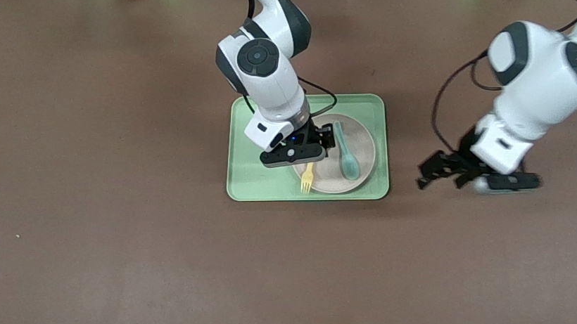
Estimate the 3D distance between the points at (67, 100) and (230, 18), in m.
0.471
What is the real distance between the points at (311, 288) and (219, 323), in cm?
21.1
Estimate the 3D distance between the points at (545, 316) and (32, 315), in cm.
110.4
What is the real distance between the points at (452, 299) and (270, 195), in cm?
46.1
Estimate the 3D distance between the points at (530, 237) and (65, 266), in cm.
105.4
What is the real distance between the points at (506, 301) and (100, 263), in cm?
89.9
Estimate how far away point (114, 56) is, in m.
1.236
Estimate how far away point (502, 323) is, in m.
0.983
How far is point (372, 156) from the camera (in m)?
1.106
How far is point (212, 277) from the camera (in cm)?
103.3
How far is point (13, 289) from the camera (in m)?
1.027
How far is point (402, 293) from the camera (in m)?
1.011
